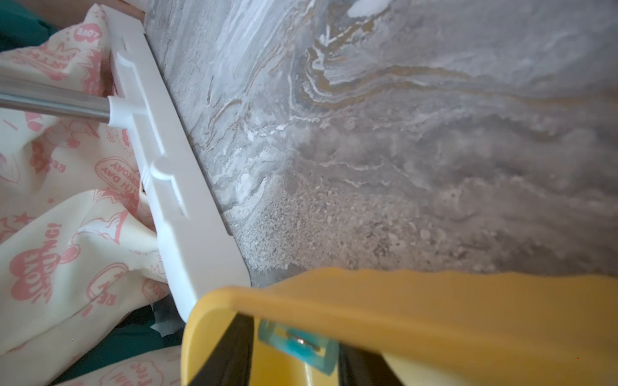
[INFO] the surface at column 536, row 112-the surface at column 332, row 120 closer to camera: the surface at column 536, row 112
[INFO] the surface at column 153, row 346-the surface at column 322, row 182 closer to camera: the surface at column 322, row 182
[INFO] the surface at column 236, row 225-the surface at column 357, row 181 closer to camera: the surface at column 357, row 181
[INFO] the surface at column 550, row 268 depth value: 68 millimeters
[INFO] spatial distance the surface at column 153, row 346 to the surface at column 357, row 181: 243 millimeters
